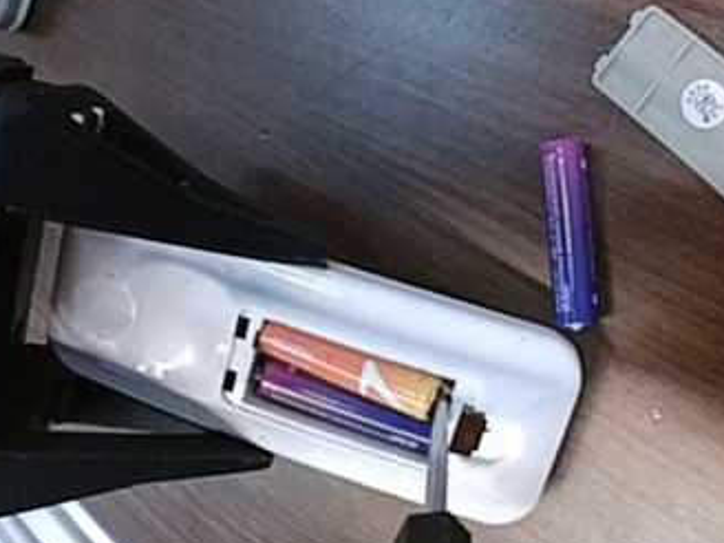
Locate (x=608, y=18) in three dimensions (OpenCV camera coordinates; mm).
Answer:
(58, -60, 165)

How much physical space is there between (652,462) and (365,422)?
0.068 m

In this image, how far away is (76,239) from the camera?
0.570 feet

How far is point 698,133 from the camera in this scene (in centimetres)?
15.3

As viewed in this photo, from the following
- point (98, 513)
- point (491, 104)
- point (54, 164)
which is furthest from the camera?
point (98, 513)

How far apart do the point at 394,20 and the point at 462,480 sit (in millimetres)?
120

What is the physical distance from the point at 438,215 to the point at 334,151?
37 millimetres

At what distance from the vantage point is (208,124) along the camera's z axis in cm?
23.4

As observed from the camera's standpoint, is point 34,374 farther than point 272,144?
No

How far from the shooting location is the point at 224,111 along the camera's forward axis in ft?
0.755

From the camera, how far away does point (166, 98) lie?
0.802 ft

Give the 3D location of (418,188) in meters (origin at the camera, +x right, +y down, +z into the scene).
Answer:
(0.015, -0.022, 0.194)

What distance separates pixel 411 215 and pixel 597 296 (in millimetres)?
54

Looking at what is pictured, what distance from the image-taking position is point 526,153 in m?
0.178

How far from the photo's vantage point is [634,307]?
0.165 meters

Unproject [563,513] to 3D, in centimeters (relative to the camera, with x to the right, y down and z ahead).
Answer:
(4.9, 6.1, 17.6)

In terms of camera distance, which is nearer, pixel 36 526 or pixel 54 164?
pixel 54 164

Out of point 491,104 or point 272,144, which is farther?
point 272,144

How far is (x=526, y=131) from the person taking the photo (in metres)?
0.177

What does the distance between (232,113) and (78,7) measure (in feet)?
0.335

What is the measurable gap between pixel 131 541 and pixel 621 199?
215 millimetres

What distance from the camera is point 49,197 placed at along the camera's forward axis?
0.450ft

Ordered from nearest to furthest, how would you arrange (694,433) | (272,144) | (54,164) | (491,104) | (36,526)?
(54,164), (694,433), (491,104), (272,144), (36,526)
